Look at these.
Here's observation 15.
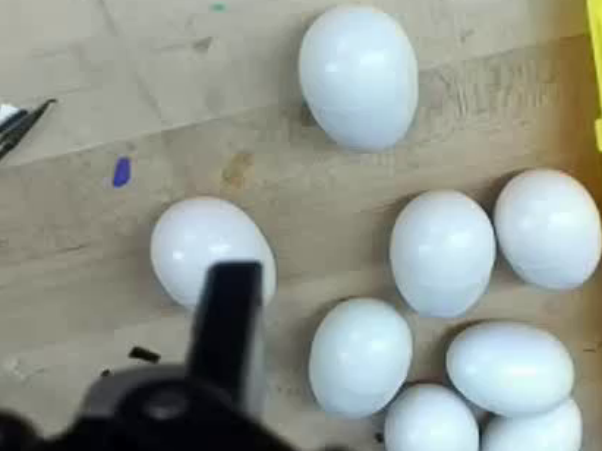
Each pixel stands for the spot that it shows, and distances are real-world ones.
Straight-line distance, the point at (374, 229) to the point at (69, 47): sixteen centimetres.
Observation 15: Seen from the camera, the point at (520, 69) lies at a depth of forty-five centimetres.
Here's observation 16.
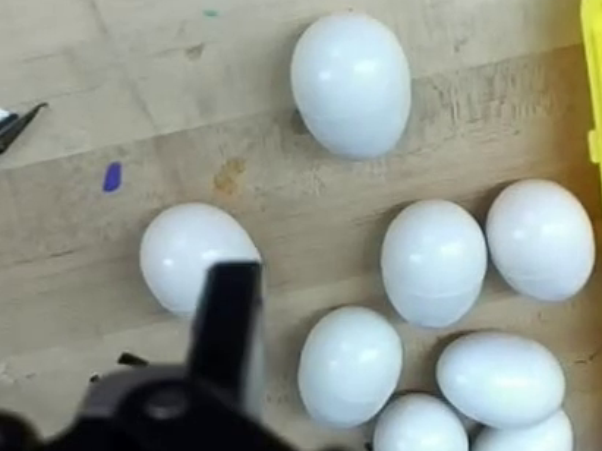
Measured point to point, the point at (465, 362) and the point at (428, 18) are sixteen centimetres apart.
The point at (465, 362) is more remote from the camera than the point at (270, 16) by seven centimetres.
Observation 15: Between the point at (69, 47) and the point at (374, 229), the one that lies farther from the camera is the point at (374, 229).
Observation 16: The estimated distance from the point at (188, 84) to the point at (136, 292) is ten centimetres.
